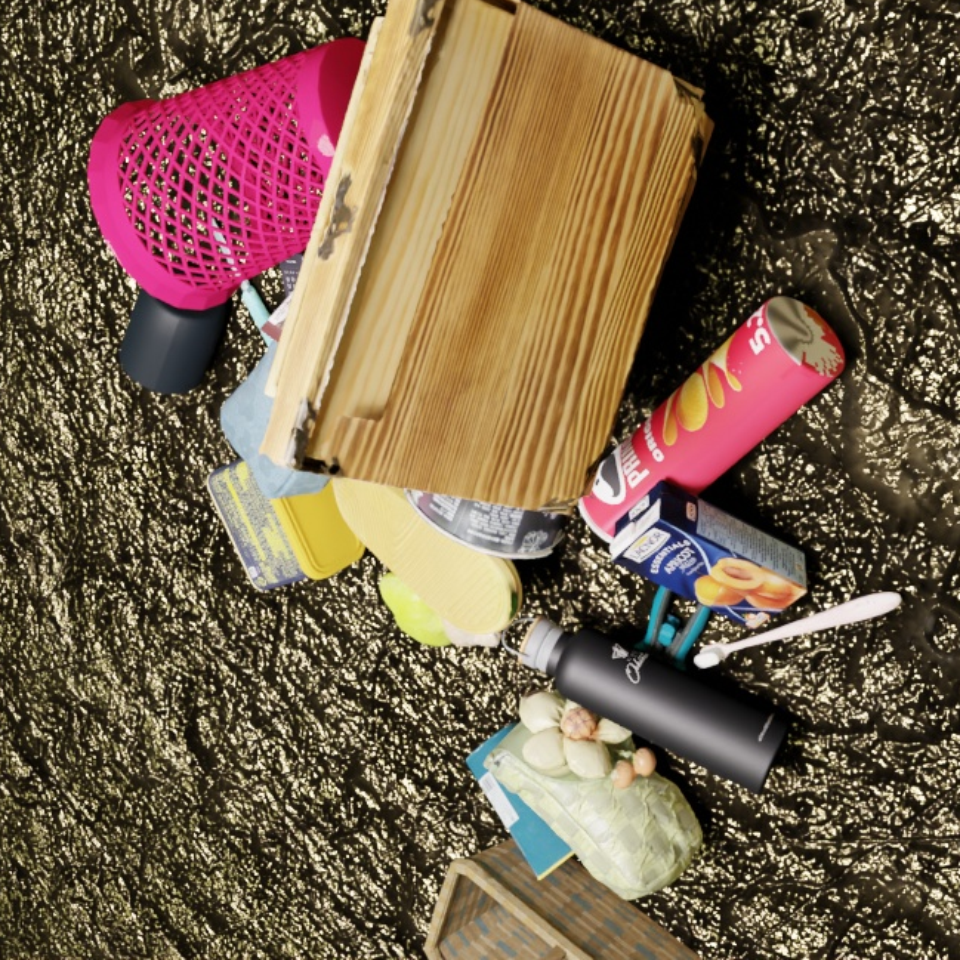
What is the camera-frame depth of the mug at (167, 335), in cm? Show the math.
Edges: (122, 341), (221, 341)
Actual size parallel to the image plane ≈ 9.6 cm
Apparent size = 221 − 122 = 99 px
Focal length ≈ 1360 px
Distance from the camera = focal length × actual size ÷ apparent size = 1360 × 9.6 ÷ 99 = 131.9 cm
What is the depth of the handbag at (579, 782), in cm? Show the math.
Edges: (519, 705), (685, 870)
Actual size parallel to the image plane ≈ 19.1 cm
Apparent size = √((685 − 519)² + (870 − 705)²) = 234 px
Distance from the camera = focal length × actual size ÷ apparent size = 1360 × 19.1 ÷ 234 = 111.0 cm
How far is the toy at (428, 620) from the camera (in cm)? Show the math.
Edges: (381, 574), (485, 645)
Actual size parallel to the image plane ≈ 11.2 cm
Apparent size = √((485 − 381)² + (645 − 574)²) = 126 px
Distance from the camera = focal length × actual size ÷ apparent size = 1360 × 11.2 ÷ 126 = 120.9 cm
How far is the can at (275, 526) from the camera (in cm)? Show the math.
Edges: (238, 460), (294, 583)
Actual size parallel to the image plane ≈ 12.9 cm
Apparent size = √((294 − 238)² + (583 − 460)²) = 135 px
Distance from the camera = focal length × actual size ÷ apparent size = 1360 × 12.9 ÷ 135 = 130.0 cm
